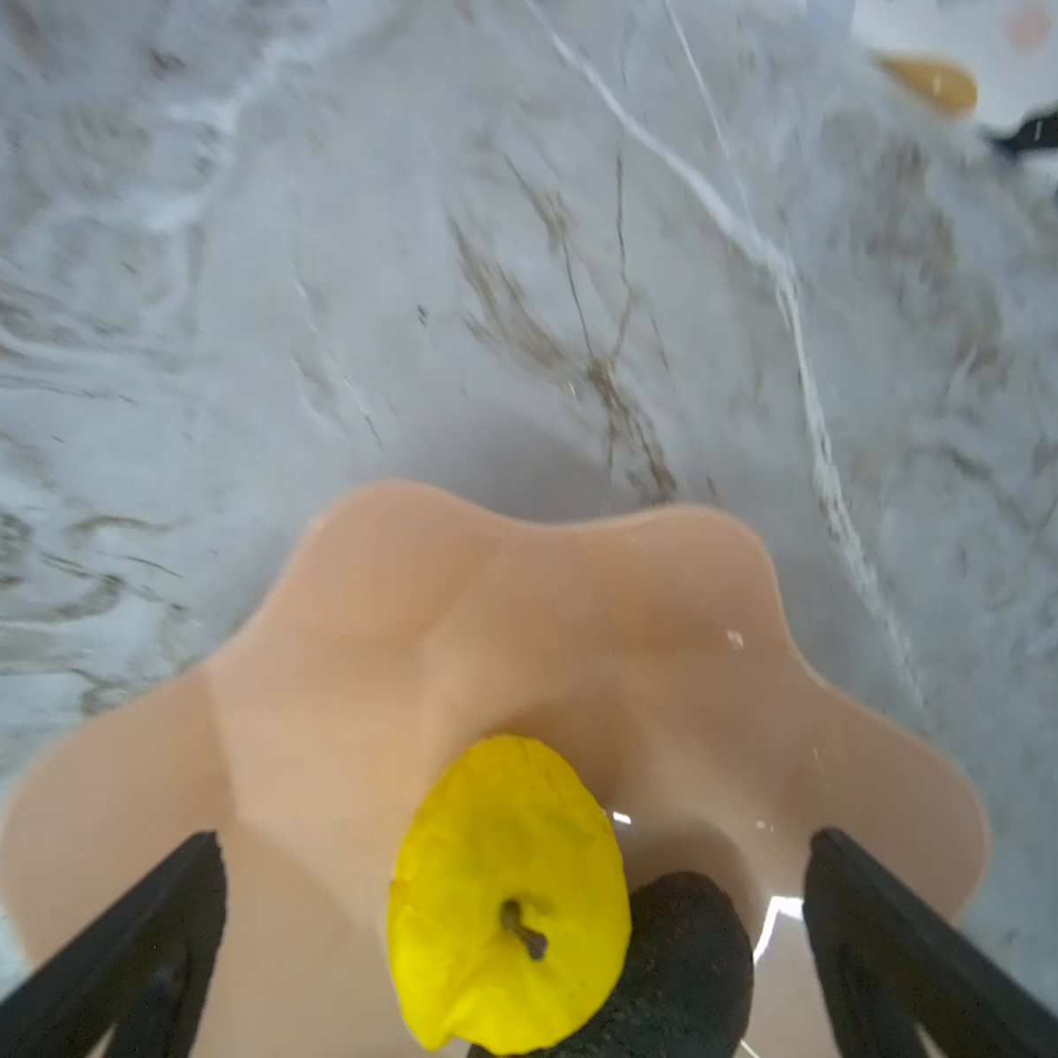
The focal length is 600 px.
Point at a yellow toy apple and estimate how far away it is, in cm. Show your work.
Location: (509, 897)
Edge pixels: (390, 894), (627, 894)
Apparent size = 627 − 390 = 237 px
Real size ≈ 5.7 cm
Distance from the camera = focal length × real size ÷ apparent size = 600 × 5.7 ÷ 237 = 14.4 cm
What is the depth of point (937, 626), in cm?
24.2
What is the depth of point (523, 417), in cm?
23.2
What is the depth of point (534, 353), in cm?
23.7
